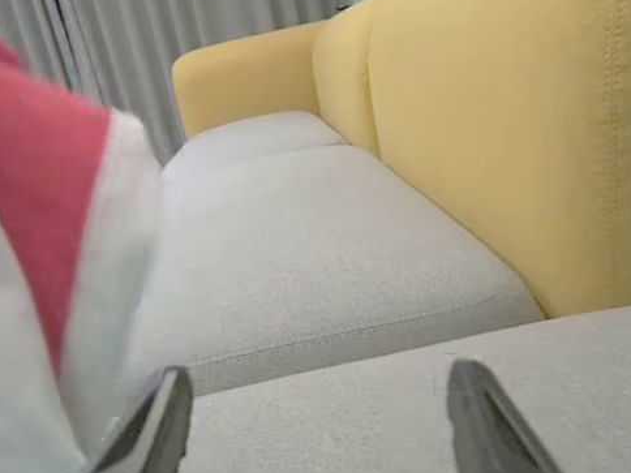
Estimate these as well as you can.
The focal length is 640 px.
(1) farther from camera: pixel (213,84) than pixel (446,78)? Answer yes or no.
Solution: yes
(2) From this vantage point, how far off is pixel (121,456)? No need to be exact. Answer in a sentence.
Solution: It's 0.09 metres away.
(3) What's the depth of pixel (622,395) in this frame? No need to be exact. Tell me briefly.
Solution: Approximately 0.34 metres.
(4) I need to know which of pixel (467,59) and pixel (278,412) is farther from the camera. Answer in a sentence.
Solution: Pixel (467,59) is the more distant one.
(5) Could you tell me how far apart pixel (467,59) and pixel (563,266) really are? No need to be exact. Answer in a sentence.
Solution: I'd say 0.31 metres.
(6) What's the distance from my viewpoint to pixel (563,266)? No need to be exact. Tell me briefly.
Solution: Somewhere near 0.62 metres.
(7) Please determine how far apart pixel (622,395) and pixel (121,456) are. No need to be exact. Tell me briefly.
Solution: Around 0.33 metres, point to point.
